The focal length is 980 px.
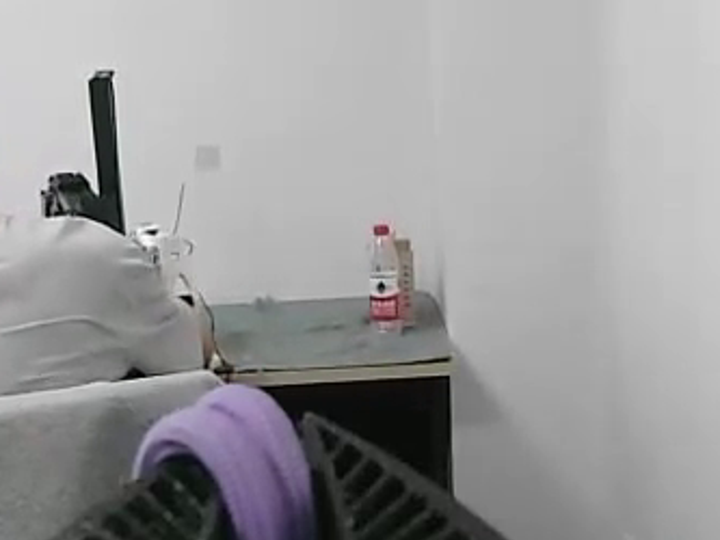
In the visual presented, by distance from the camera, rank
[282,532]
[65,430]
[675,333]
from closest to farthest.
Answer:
1. [282,532]
2. [65,430]
3. [675,333]

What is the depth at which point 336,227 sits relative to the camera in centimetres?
214.5

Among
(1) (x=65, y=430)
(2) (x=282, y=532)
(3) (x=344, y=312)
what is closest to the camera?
(2) (x=282, y=532)

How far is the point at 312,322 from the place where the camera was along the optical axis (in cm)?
200.5

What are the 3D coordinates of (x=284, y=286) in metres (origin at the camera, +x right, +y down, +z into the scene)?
(-0.168, 0.036, 2.164)

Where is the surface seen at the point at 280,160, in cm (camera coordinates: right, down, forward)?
(-17.6, -24.0, 213.9)

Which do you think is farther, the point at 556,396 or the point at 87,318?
the point at 556,396

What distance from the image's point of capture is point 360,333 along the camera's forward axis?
1911 millimetres

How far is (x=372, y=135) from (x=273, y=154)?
0.223 metres

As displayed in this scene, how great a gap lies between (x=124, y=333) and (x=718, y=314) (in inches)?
28.75

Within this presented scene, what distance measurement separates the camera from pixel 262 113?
213.3cm

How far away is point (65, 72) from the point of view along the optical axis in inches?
84.93

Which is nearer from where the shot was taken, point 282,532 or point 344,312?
point 282,532

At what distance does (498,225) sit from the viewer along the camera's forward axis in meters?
1.847

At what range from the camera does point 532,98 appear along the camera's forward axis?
70.00 inches

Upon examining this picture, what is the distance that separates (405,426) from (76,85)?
104.8 cm

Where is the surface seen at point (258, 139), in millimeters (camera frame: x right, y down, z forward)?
(-223, -288, 2139)

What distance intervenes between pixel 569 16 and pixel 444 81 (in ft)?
0.895

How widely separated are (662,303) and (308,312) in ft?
2.891

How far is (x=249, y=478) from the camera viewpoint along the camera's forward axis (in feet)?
0.398

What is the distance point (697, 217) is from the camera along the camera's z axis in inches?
50.38

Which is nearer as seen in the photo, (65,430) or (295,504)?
(295,504)

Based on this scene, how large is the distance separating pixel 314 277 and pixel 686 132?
1024 mm
